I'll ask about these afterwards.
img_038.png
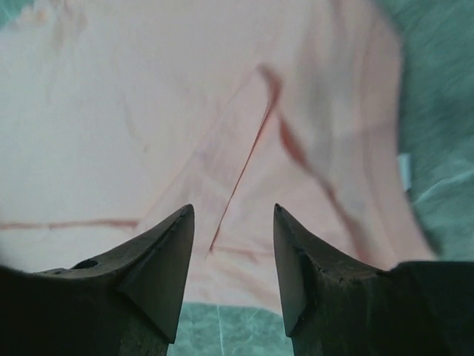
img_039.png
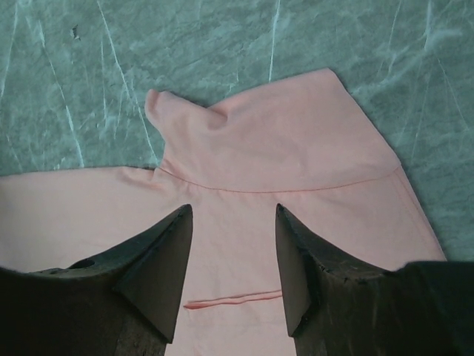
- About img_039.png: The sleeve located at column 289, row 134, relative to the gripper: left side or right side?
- Right
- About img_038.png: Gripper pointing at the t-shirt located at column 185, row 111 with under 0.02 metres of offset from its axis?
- No
